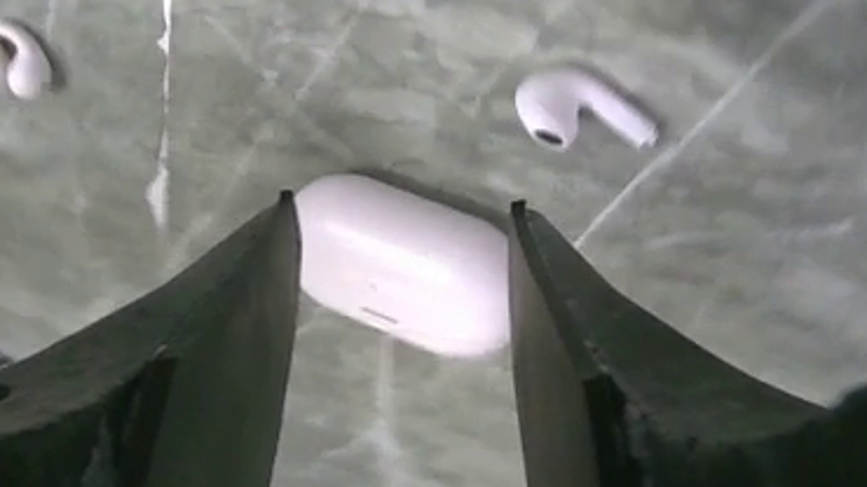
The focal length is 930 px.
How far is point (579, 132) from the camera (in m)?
0.21
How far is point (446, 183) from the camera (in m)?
0.24
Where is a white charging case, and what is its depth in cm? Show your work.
Location: (397, 261)
Edge pixels: (379, 329), (427, 200)
Apparent size = √((427 - 379)² + (329 - 200)²) = 138 px
True size ≈ 3.6 cm
Distance from the camera = focal length · true size / apparent size = 930 · 3.6 / 138 = 24.3 cm
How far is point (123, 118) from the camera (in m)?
0.27
